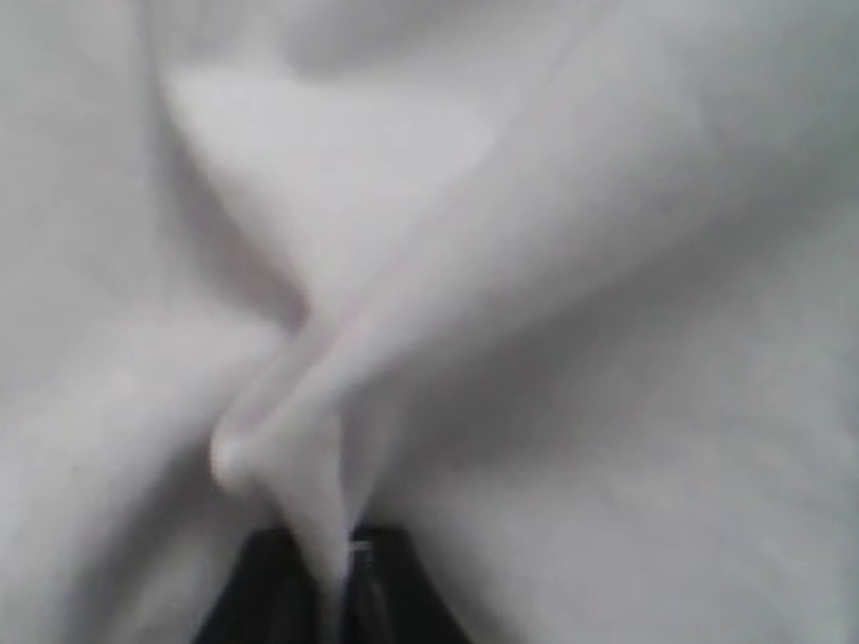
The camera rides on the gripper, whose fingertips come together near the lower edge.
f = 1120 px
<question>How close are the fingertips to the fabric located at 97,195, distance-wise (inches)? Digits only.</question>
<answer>2</answer>
